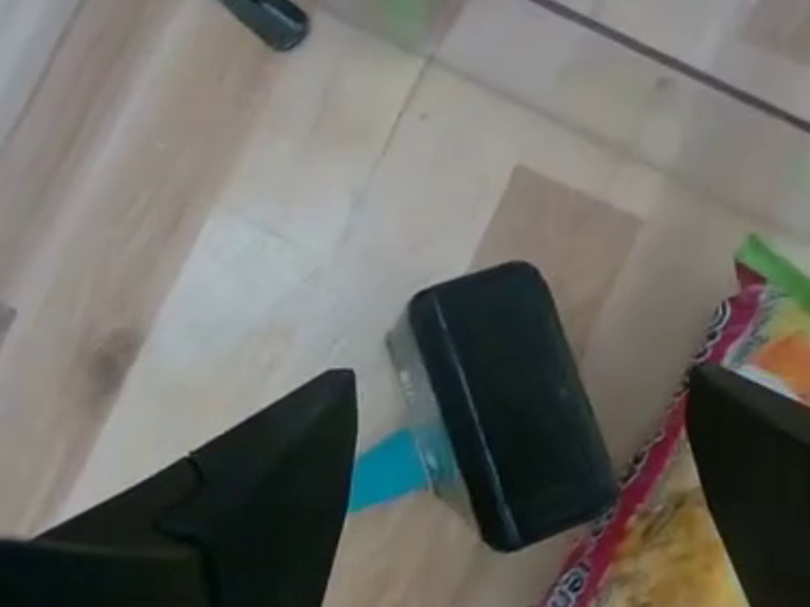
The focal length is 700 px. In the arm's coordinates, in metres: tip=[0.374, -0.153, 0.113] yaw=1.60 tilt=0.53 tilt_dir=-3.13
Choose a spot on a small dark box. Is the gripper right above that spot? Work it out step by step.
Small dark box: at (507, 401)
Where the gripper would land: (517, 401)
Error right in the image ~ -0.002 m
Error up in the image ~ 0.000 m
Image right, in the arm's axes = (cos(yaw), sin(yaw)) = (cos(1.60), sin(1.60)) = (-0.029, 1.000)
Image up, in the arm's axes = (-sin(yaw), cos(yaw)) = (-1.000, -0.029)
Move = error right * image right + error up * image up = -0.002 * (-0.029, 1.000) + 0.000 * (-1.000, -0.029) = (0.000, -0.002) m
New position = tip + move = (0.374, -0.153) + (0.000, -0.002) = (0.374, -0.155) m
Distance to move = sqrt(0.000**2 + (-0.002)**2) = 0.002 m
Lined up (within 0.02 m)? 0.002 < 0.02, so yes
